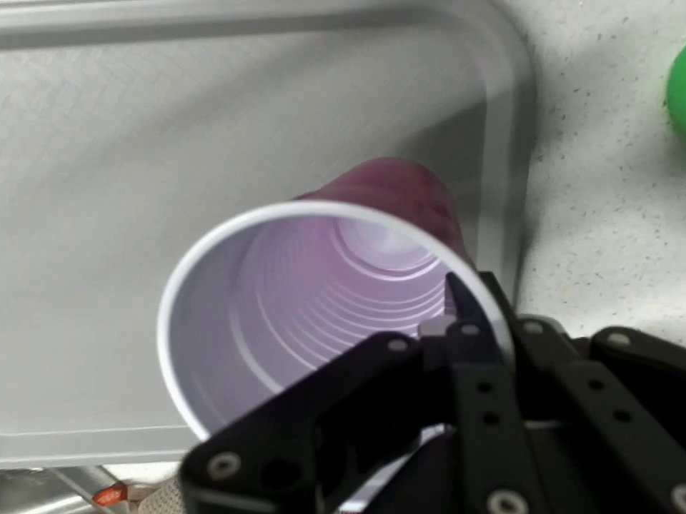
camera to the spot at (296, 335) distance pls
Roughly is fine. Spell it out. Eight inches.
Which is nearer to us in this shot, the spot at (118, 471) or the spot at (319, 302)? The spot at (319, 302).
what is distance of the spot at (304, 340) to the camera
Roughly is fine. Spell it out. Eight inches.
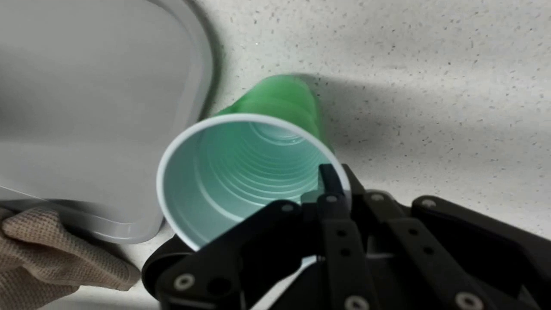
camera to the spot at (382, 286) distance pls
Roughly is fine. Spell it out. Three inches.
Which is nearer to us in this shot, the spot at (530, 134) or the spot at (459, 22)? The spot at (459, 22).
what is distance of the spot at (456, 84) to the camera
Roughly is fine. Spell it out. Ten inches.
